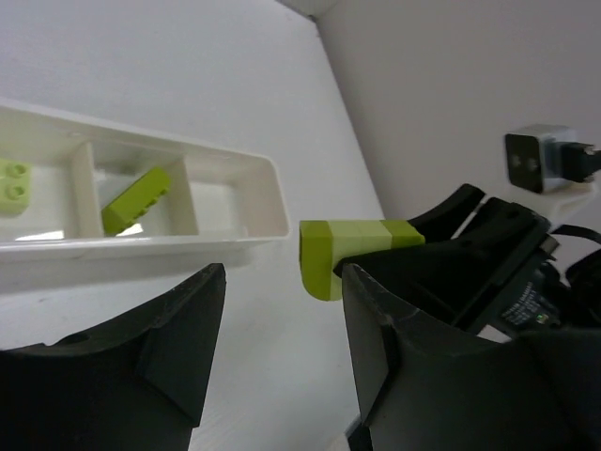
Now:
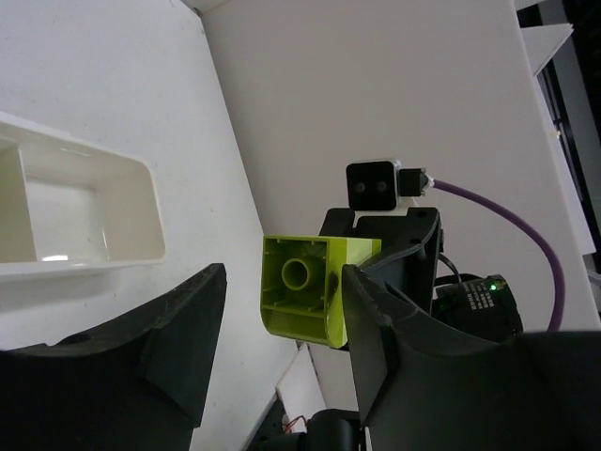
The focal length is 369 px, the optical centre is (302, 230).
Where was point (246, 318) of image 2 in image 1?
hidden
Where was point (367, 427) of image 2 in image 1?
on the gripper
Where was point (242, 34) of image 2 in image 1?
[354, 29]
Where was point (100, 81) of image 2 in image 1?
[235, 98]
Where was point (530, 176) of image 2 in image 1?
out of view
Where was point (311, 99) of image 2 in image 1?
[424, 79]
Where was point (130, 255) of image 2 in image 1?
[263, 233]
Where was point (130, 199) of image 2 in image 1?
[260, 189]
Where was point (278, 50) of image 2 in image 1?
[388, 37]
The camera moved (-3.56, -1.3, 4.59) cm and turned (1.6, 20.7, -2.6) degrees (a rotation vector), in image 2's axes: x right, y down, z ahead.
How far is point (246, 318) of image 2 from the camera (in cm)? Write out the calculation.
In image 1: hidden, so can't triangulate
Depth ≈ 56.2 cm
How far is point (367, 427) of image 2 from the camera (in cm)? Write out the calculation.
In image 1: it moves with the camera, so can't triangulate
Depth ≈ 10.1 cm
